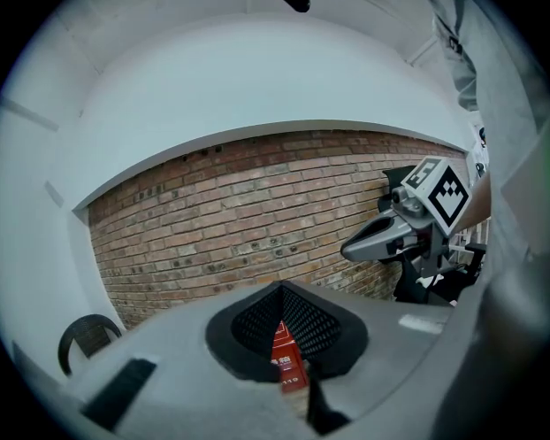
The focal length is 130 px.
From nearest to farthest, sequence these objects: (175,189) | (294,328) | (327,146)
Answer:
(294,328), (175,189), (327,146)

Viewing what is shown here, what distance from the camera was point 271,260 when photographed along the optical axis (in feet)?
2.15

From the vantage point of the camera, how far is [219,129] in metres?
0.47

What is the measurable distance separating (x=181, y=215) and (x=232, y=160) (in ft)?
1.26

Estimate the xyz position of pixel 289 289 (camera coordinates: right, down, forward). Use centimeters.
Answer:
(1.1, 5.3, 9.3)

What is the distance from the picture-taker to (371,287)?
72.5cm

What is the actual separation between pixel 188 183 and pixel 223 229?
30.2 centimetres

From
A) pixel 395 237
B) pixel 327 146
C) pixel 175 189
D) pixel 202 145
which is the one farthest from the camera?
pixel 327 146

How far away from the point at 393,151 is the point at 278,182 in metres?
0.91

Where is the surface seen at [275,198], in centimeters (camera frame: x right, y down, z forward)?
(0.2, -10.5, 64.9)

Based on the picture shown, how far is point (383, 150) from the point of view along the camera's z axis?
70.8 cm

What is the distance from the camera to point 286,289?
9.6cm

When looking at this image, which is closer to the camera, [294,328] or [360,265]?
[294,328]

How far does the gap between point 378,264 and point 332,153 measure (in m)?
0.77

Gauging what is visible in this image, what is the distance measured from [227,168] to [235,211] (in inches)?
8.62

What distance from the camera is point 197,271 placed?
0.62 m

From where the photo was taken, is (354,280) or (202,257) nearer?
(202,257)

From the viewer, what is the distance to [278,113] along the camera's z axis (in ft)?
1.60

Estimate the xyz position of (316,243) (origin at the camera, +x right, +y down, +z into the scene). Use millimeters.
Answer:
(216, 126, 676)

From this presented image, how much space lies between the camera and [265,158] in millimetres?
638

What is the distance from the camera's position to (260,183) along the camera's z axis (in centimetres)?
64.0

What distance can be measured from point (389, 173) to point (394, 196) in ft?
2.02

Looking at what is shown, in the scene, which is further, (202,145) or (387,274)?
(387,274)
